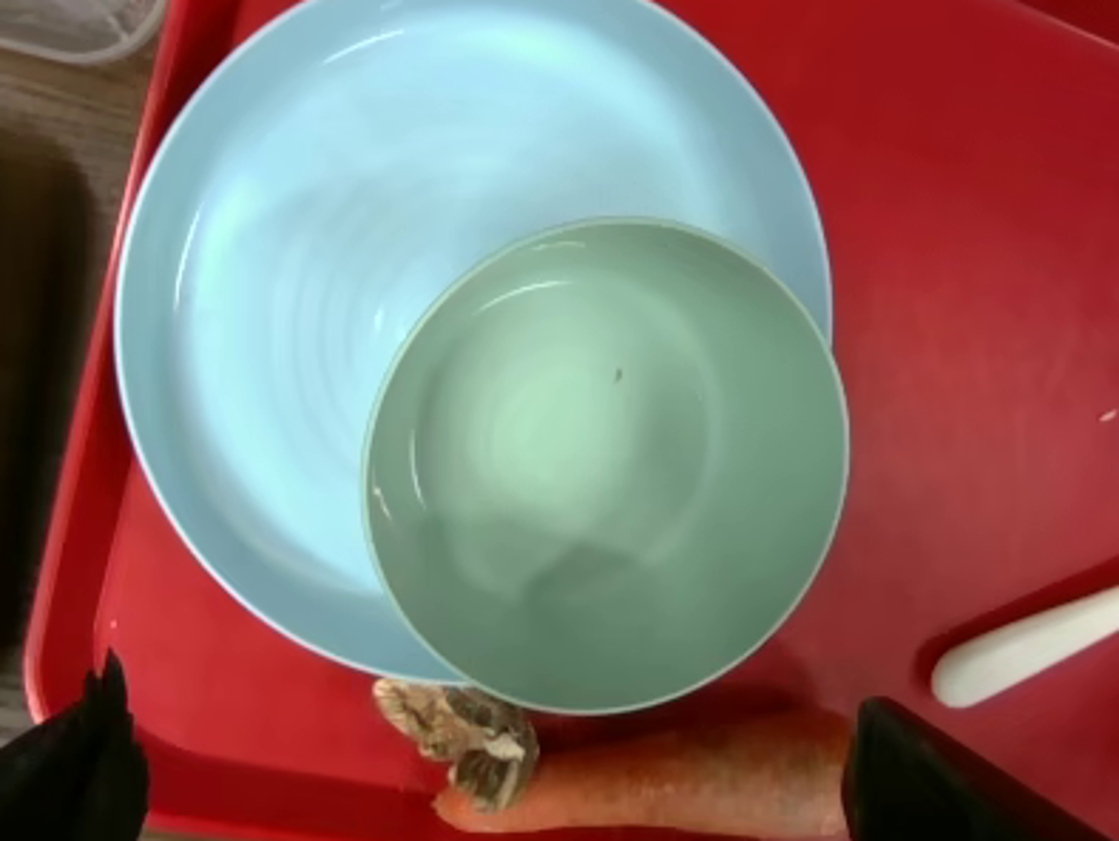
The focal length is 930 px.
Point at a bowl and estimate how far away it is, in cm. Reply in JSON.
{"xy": [603, 470], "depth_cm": 26.3}
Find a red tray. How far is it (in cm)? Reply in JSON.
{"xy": [1097, 160], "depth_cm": 27.9}
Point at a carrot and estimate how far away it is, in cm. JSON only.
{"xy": [742, 777], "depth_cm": 26.5}
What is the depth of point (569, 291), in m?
0.252
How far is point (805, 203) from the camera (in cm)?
25.4
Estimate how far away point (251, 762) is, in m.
0.262
